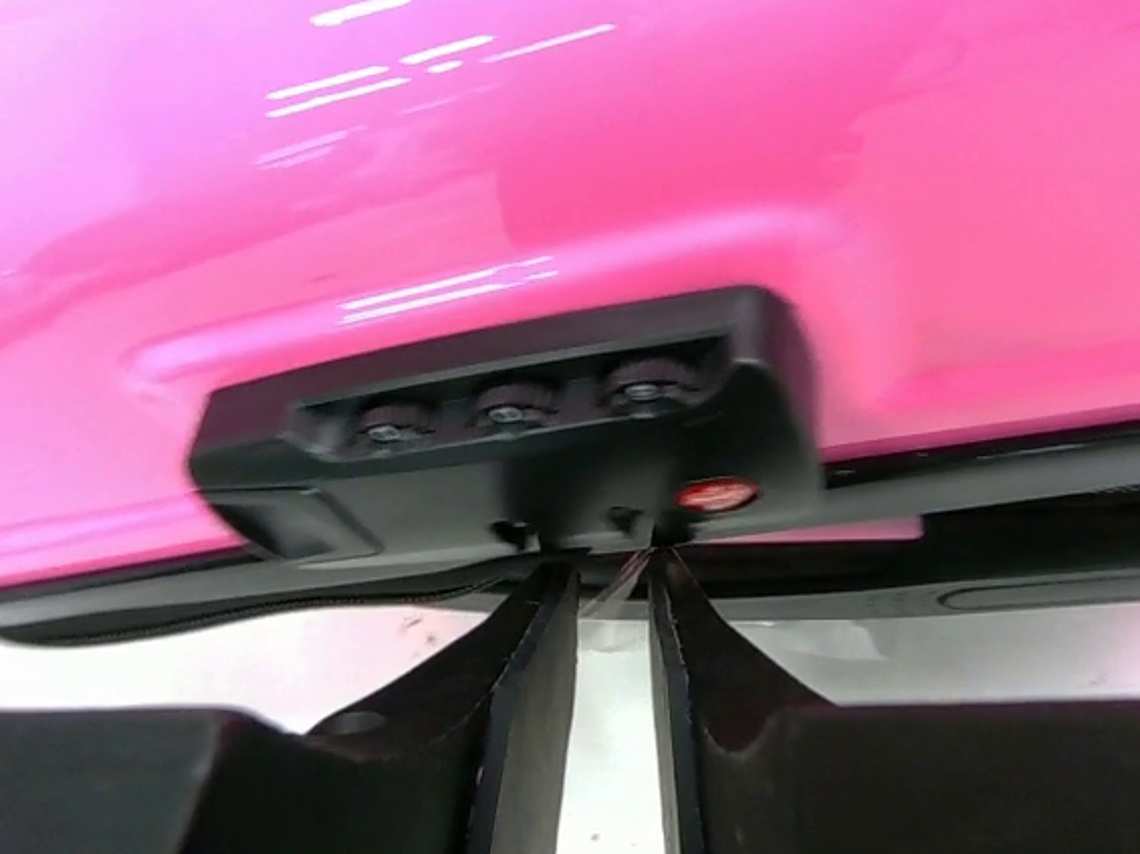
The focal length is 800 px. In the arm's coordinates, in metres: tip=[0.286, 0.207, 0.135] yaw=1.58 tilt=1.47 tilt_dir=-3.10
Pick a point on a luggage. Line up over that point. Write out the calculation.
Luggage: at (416, 285)
Where the gripper would land: (613, 567)
Offset right in the image: about 0.003 m
Offset up in the image: about 0.005 m
Image right, in the arm's axes = (cos(yaw), sin(yaw)) = (cos(1.58), sin(1.58)) = (-0.009, 1.000)
Image up, in the arm's axes = (-sin(yaw), cos(yaw)) = (-1.000, -0.009)
Move = offset right * image right + offset up * image up = 0.003 * (-0.009, 1.000) + 0.005 * (-1.000, -0.009) = (-0.005, 0.003) m
Target = tip + move = (0.286, 0.207) + (-0.005, 0.003) = (0.281, 0.210) m
Length of the move = sqrt((-0.005)^2 + 0.003^2) = 0.006 m
Lined up already (within 0.02 m)? 0.006 < 0.02, so yes
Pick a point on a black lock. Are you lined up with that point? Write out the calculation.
Black lock: at (515, 427)
Where the gripper would land: (613, 567)
Offset right in the image: about 0.010 m, ignoring height (the point only appears left of the landing spot because of the viewpoint)
Offset up in the image: about -0.008 m, ignoring height (the point only appears above the landing spot because of the viewpoint)
Image right, in the arm's axes = (cos(yaw), sin(yaw)) = (cos(1.58), sin(1.58)) = (-0.009, 1.000)
Image up, in the arm's axes = (-sin(yaw), cos(yaw)) = (-1.000, -0.009)
Move = offset right * image right + offset up * image up = 0.010 * (-0.009, 1.000) + (-0.008) * (-1.000, -0.009) = (0.008, 0.010) m
Target = tip + move = (0.286, 0.207) + (0.008, 0.010) = (0.294, 0.217) m
Length of the move = sqrt(0.008^2 + 0.010^2) = 0.013 m
Lined up (within 0.02 m)? 0.013 < 0.02, so yes
